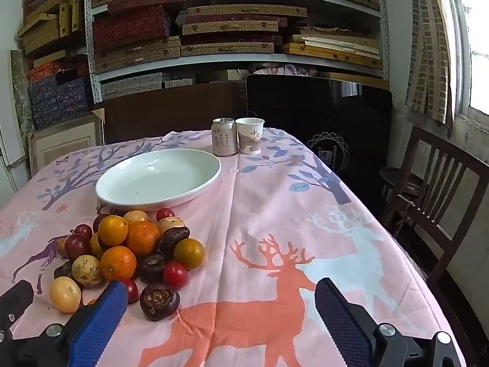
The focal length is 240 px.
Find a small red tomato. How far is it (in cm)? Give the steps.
Location: (175, 272)
Opposite edges: (164, 268), (186, 282)
Apparent size = sqrt((186 - 164)**2 + (282 - 268)**2) = 26 px
Real size ~ 2.9 cm
Depth = focal length * real size / apparent size = 240 * 2.9 / 26 = 26.8 cm
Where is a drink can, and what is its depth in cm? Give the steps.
Location: (223, 130)
Opposite edges: (211, 137), (237, 136)
Apparent size = sqrt((237 - 211)**2 + (137 - 136)**2) = 26 px
Real size ~ 6.3 cm
Depth = focal length * real size / apparent size = 240 * 6.3 / 26 = 58.2 cm
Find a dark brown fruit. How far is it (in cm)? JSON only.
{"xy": [160, 301], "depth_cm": 22.3}
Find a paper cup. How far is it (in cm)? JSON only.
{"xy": [249, 126], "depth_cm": 53.5}
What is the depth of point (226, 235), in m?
0.33
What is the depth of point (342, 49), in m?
1.01
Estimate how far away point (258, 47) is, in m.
1.07
